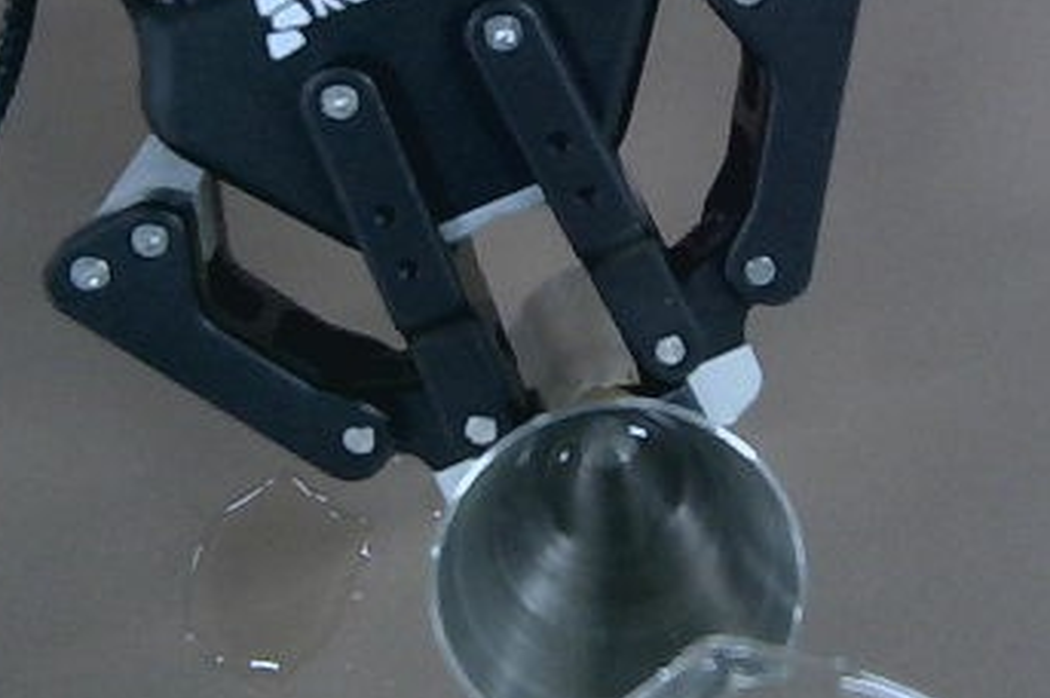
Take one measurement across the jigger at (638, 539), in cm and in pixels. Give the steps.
True size ≈ 4.7 cm
Endpoints: (436, 636), (774, 476)
Size in the image = √((774 − 436)² + (636 − 476)²) = 374 px
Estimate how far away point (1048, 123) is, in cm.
36.7
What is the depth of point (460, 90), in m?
0.19
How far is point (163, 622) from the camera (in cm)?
33.7
